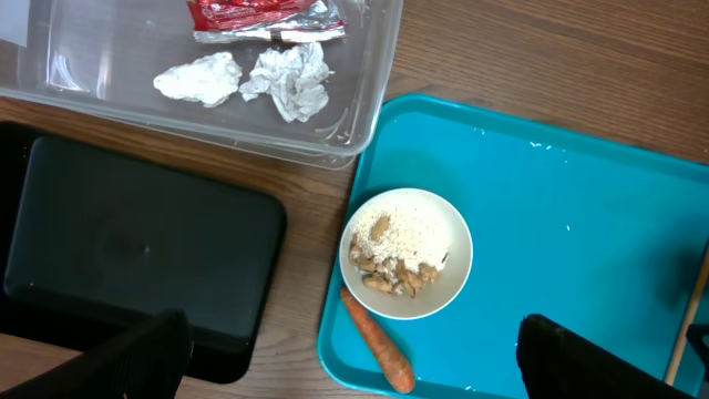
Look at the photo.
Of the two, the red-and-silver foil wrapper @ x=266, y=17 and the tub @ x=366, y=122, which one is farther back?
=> the red-and-silver foil wrapper
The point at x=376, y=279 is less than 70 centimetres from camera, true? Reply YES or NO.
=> YES
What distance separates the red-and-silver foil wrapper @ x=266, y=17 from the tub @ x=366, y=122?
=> 13.4 centimetres
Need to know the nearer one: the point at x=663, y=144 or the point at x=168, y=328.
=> the point at x=168, y=328
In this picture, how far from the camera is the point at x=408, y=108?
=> 34.9 centimetres
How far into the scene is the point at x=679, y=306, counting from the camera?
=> 38.8 centimetres
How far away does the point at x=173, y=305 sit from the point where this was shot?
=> 36.1 centimetres
